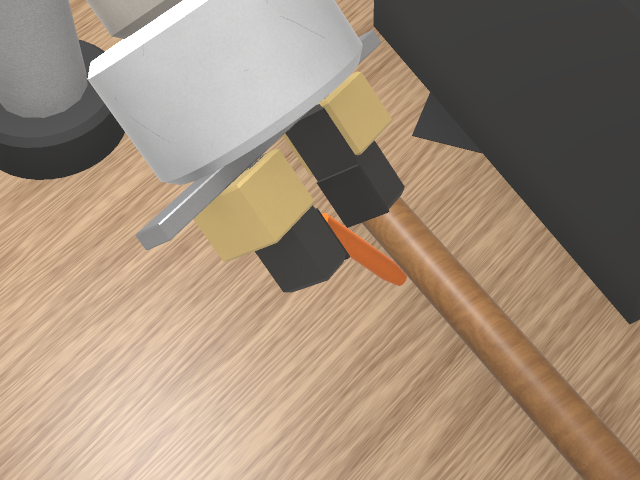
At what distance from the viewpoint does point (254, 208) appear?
1.136ft

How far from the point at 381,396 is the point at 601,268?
0.13m

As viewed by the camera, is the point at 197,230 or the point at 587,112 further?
the point at 197,230

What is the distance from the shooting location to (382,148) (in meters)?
0.67

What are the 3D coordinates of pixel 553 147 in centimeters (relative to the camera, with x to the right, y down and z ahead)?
(11.9, -4.7, 59.0)

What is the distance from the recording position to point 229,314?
0.60m

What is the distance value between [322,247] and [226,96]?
6.0cm

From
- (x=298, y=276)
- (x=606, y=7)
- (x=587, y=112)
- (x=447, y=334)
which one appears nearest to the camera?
(x=298, y=276)

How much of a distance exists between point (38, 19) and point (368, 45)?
243 millimetres

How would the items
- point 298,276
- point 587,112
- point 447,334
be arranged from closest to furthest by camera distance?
point 298,276 → point 587,112 → point 447,334

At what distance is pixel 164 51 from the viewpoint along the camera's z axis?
0.33 metres

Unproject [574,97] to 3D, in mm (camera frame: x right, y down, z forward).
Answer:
(122, -68, 553)

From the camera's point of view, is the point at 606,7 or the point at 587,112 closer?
the point at 606,7

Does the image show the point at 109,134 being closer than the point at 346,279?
No

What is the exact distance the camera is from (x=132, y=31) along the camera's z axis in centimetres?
35.3

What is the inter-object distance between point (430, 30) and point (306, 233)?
33.0 centimetres

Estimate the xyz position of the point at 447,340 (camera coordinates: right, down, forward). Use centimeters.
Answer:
(6.5, 5.1, 58.9)

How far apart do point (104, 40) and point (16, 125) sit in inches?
4.55

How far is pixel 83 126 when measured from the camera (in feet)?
2.10

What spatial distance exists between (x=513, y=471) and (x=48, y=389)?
23.1 cm

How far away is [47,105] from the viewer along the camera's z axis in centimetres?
63.6

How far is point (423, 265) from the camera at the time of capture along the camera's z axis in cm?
59.0

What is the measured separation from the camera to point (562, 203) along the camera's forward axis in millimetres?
605
